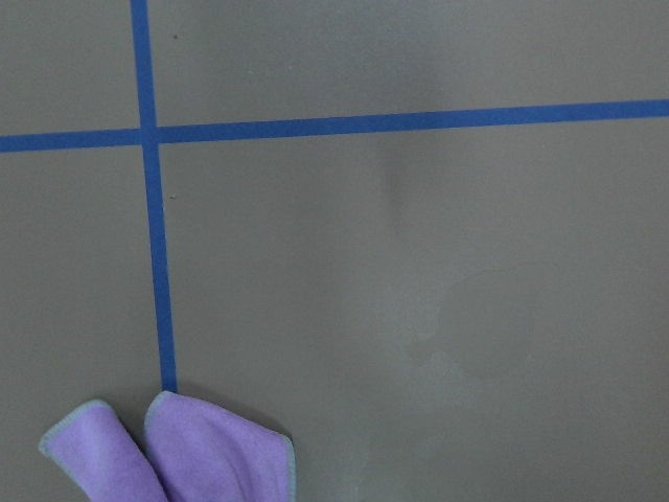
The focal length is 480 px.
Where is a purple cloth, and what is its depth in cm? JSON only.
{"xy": [210, 455], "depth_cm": 30.3}
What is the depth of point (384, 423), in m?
0.32
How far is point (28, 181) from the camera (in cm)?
30.5
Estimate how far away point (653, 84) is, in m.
0.28
